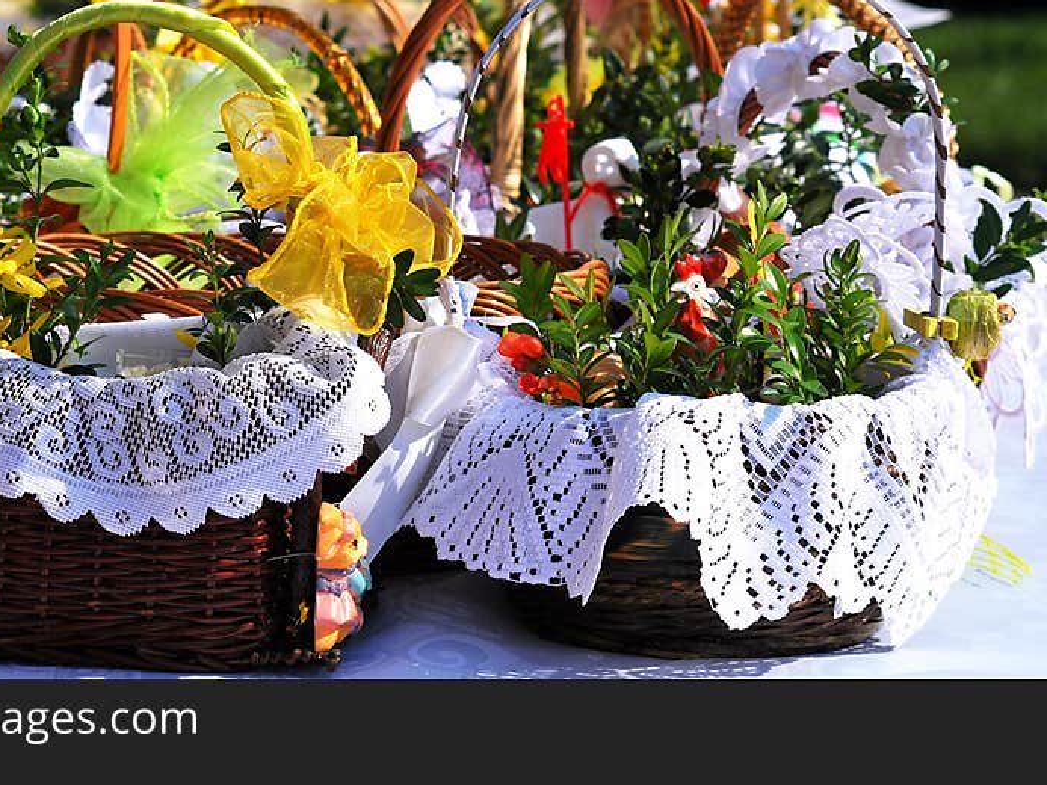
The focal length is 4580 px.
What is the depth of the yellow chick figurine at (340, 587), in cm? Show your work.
Endpoints: (329, 503), (327, 653)
Physical span ≈ 9.9 cm
Apparent span = √((329 - 327)² + (653 - 503)²) = 150 px
Distance = focal length × physical span / apparent span = 4580 × 9.9 / 150 = 302.3 cm
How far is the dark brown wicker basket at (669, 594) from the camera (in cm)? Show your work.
Endpoints: (507, 585), (880, 620)
Physical span ≈ 24.8 cm
Apparent span = √((880 - 507)² + (620 - 585)²) = 375 px
Distance = focal length × physical span / apparent span = 4580 × 24.8 / 375 = 302.9 cm
